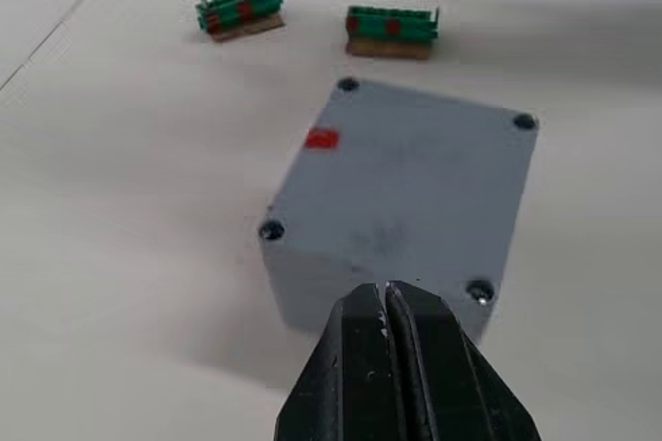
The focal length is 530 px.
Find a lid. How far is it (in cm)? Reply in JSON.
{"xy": [418, 186], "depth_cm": 16.4}
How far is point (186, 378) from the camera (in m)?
0.195
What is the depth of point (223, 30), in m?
0.303
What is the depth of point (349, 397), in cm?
6.4
